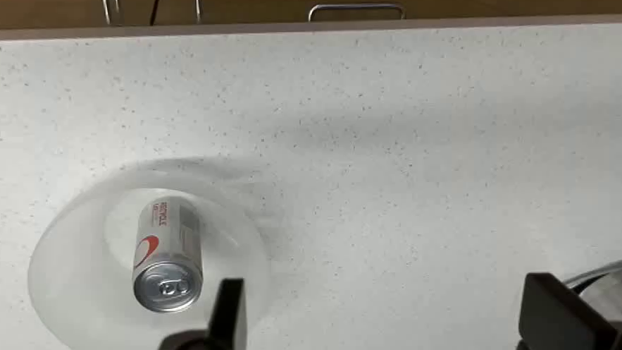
Input: From where this photo was taken, how far away is the can? A rough figure will do.
Output: 412 mm
Input: Could a parallel gripper set to 68 mm close around the can? (yes/no)
Output: yes
